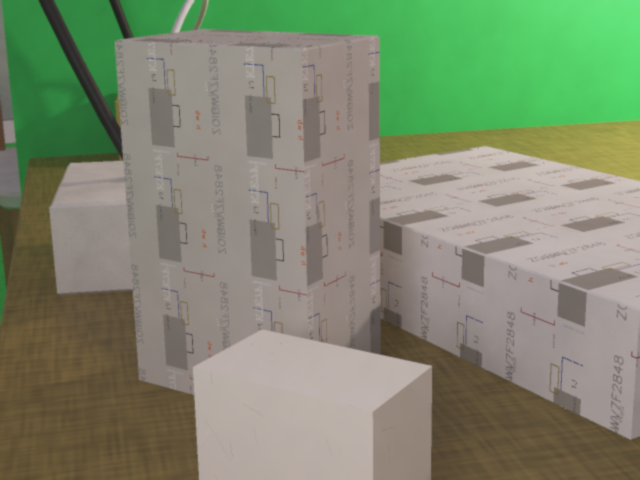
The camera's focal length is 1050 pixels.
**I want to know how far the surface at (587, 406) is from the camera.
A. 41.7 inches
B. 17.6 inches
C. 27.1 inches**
B

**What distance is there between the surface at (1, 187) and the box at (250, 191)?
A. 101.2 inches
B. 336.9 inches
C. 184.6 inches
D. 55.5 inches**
D

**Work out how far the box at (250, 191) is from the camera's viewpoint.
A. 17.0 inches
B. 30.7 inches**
A

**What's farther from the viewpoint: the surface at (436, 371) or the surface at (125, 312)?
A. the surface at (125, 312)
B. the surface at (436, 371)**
A

